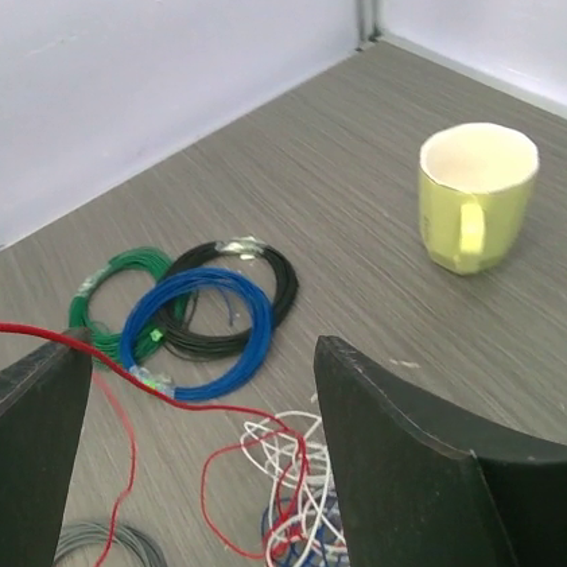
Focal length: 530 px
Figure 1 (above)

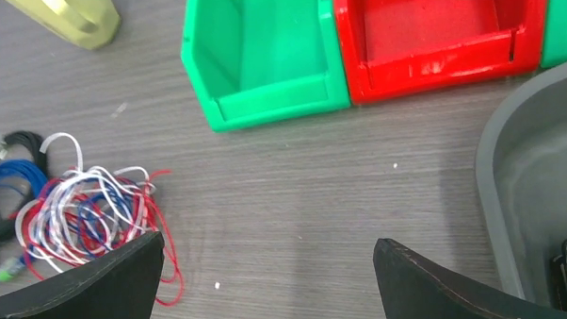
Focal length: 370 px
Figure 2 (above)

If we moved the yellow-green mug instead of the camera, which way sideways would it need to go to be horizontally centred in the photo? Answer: Right
